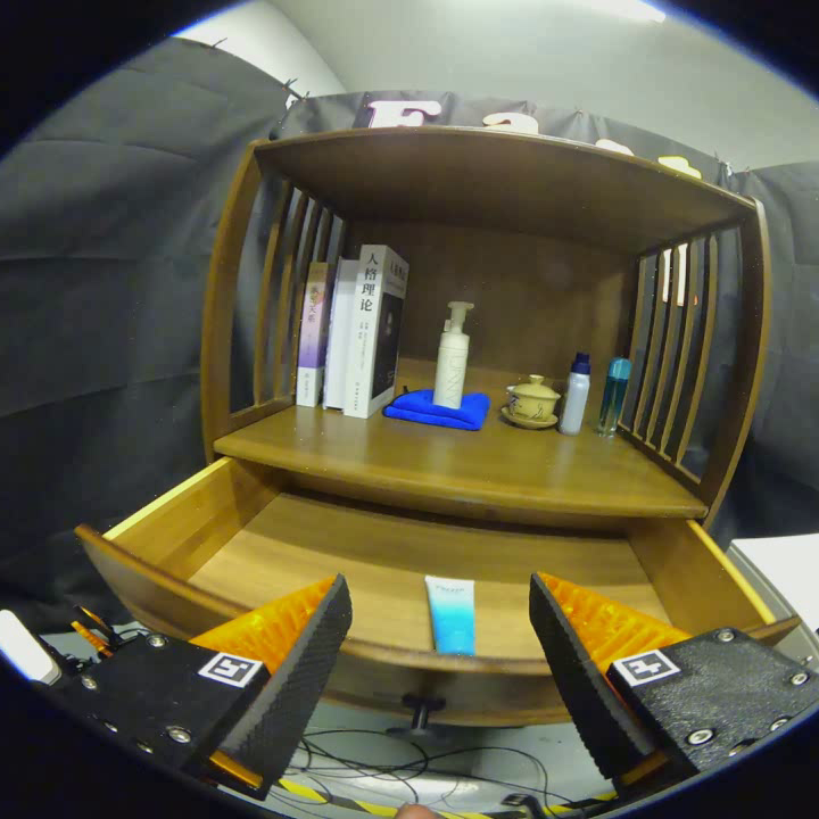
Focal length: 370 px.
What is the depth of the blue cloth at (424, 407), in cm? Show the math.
Physical size ≈ 14.2 cm
Endpoints: (388, 405), (487, 412)
Size in pixels = √((487 - 388)² + (412 - 405)²) = 99 px
Depth = focal length · physical size / size in pixels = 370 · 14.2 / 99 = 53.1 cm
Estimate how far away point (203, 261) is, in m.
0.774
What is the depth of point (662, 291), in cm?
45.8
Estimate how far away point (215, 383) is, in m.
0.327
